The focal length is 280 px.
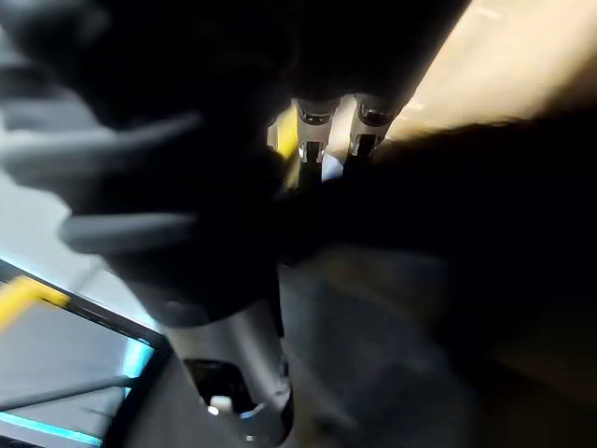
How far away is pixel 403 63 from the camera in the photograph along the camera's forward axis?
70 millimetres

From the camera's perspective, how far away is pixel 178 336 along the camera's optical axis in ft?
0.266

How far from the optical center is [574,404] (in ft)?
0.196

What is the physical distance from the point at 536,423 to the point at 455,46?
0.502ft

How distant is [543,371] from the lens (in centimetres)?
6.7

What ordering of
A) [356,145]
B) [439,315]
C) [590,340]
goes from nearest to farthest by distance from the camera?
1. [590,340]
2. [439,315]
3. [356,145]

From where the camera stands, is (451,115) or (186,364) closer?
(186,364)

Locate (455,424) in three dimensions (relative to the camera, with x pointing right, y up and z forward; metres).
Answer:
(0.047, -0.053, 0.079)

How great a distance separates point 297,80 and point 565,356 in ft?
0.295

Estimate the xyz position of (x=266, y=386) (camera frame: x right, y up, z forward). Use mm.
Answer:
(-8, -50, 93)

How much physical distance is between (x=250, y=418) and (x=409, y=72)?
0.383 ft

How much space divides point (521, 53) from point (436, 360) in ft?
0.464

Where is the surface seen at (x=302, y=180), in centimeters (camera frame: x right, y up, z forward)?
(0.6, 2.7, 13.7)

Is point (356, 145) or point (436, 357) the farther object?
point (356, 145)

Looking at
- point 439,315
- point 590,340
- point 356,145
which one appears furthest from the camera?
point 356,145

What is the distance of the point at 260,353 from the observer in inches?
3.29

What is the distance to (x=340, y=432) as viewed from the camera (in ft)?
0.322

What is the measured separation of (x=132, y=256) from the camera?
0.205 ft

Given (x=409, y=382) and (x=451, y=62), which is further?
(x=451, y=62)

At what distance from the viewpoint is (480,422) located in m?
0.074

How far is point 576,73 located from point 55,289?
3.161 ft

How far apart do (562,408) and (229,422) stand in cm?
9.2

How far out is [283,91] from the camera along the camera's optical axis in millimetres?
56
